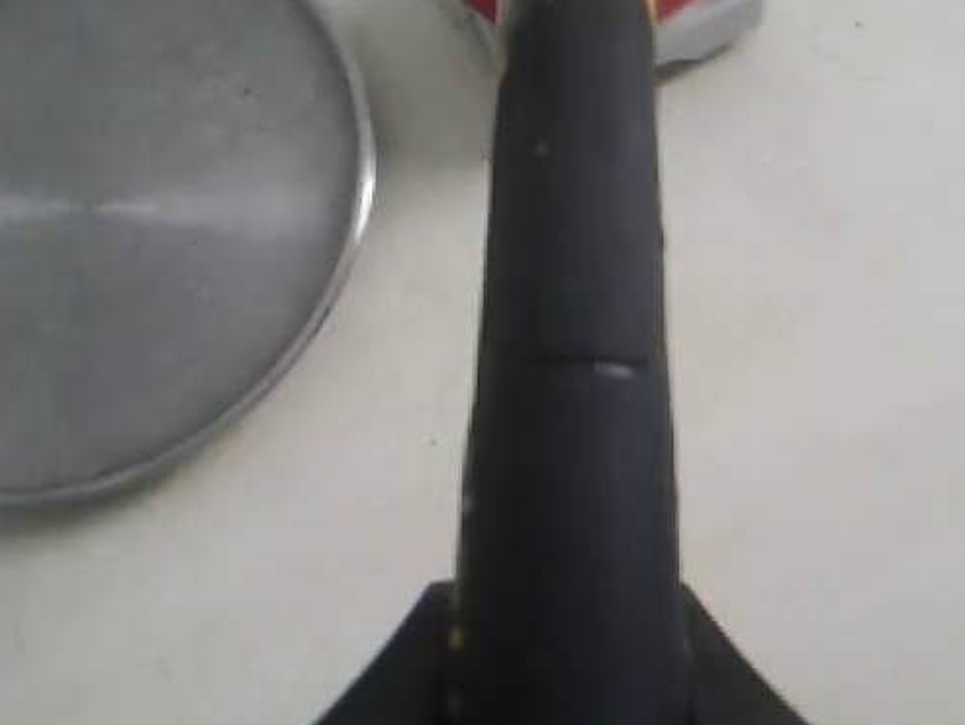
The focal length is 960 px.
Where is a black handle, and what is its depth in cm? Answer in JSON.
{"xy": [568, 696], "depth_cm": 7.5}
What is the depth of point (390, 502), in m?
0.292
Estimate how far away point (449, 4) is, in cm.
33.2
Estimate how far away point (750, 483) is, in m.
0.282
